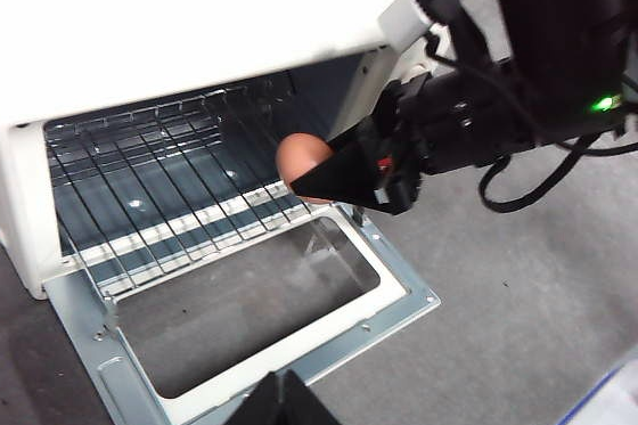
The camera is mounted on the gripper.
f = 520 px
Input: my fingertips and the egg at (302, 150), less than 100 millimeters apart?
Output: No
